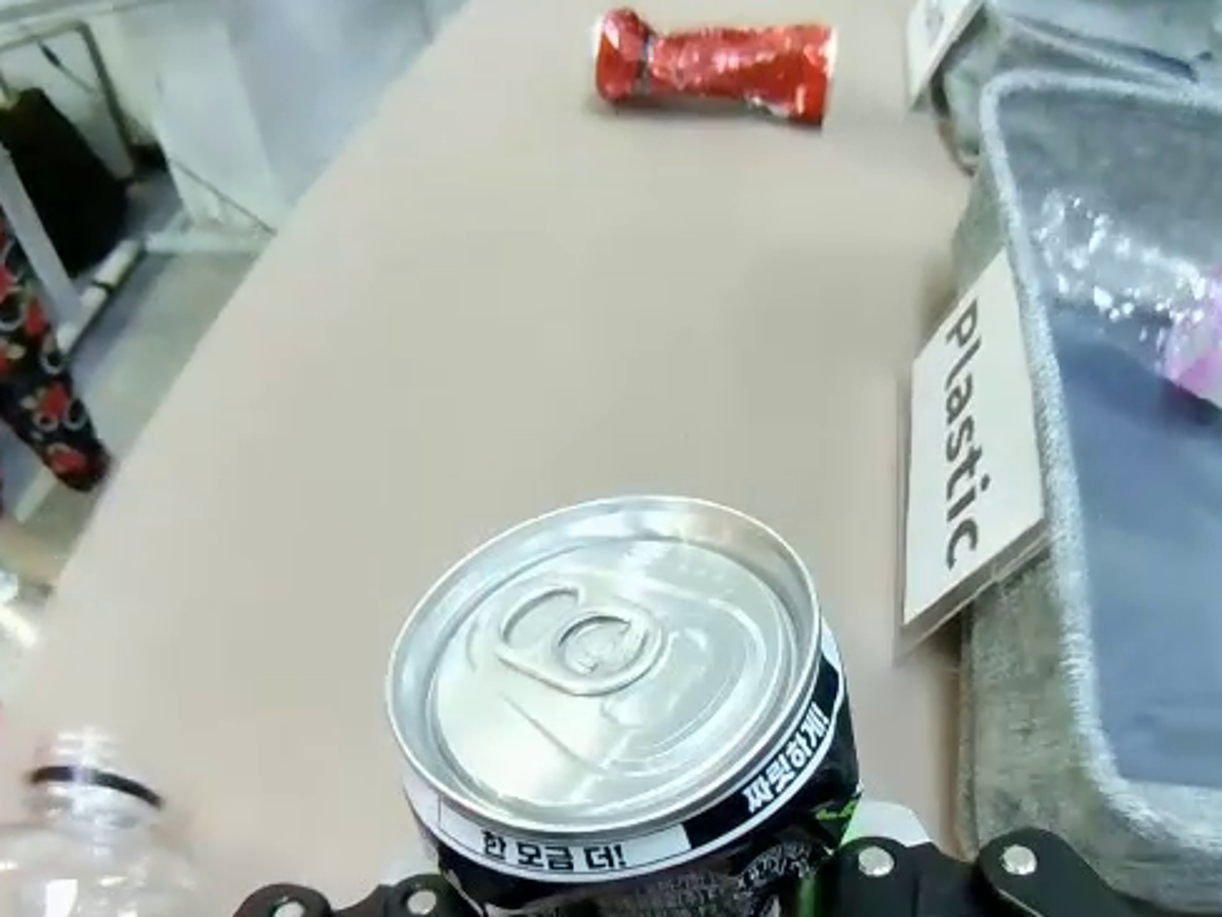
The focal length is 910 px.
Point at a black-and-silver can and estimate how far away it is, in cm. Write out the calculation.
Location: (622, 717)
Edge pixels: (418, 822), (854, 757)
Apparent size = √((854 - 418)² + (822 - 757)²) = 441 px
Real size ≈ 5.5 cm
Depth = focal length · real size / apparent size = 910 · 5.5 / 441 = 11.3 cm
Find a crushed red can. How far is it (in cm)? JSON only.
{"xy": [772, 68], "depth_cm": 41.2}
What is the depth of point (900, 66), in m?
0.48
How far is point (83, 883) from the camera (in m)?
0.18
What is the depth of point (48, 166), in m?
1.61
